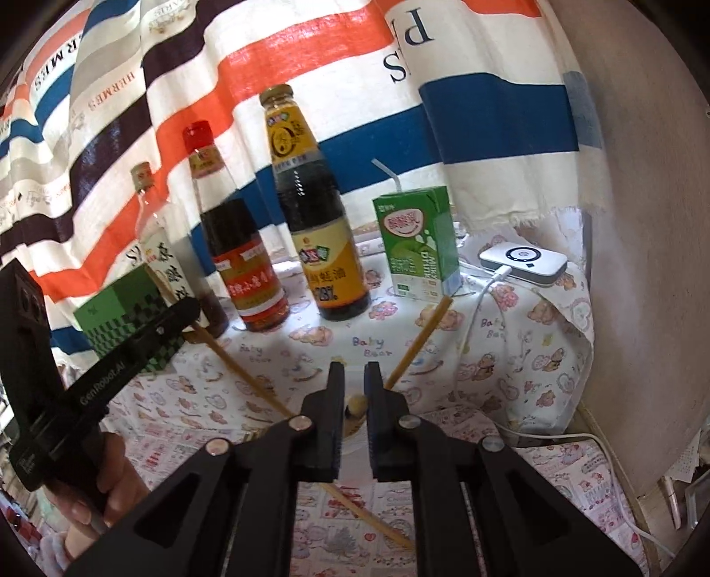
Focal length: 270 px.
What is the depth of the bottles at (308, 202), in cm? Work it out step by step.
Real size ≈ 5.6 cm
Opposite edges: (281, 211), (339, 193)
Size in pixels = sqrt((339 - 281)^2 + (211 - 193)^2) = 61 px
Depth = focal length * real size / size in pixels = 270 * 5.6 / 61 = 24.8 cm
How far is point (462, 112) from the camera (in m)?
0.141
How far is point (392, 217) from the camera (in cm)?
24.7
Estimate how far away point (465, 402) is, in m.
0.300
